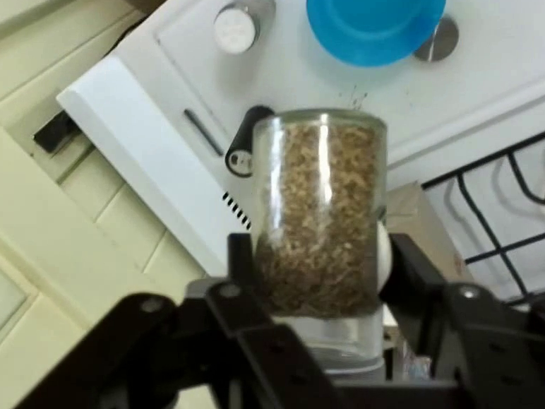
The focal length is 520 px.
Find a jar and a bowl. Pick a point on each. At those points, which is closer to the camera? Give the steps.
Jar: at (320, 200), depth ~ 14.4 cm
Bowl: at (375, 47), depth ~ 50.4 cm
Comparison: 14.4 < 50.4
Closer: jar
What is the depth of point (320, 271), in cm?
14.6
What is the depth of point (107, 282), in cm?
56.2
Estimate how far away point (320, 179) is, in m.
0.14
